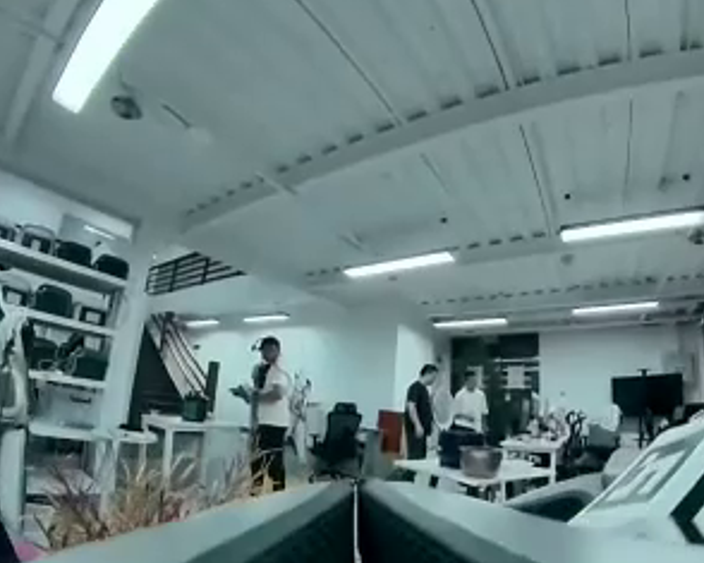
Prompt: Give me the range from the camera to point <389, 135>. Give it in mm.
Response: 2335 mm

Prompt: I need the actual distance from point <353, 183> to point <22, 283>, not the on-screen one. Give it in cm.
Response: 281.2 cm

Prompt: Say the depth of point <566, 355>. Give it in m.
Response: 4.529 m

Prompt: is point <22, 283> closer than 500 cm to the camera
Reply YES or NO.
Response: YES

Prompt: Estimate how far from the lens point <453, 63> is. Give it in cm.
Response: 181.6 cm

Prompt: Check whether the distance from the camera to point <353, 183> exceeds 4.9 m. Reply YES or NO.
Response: NO

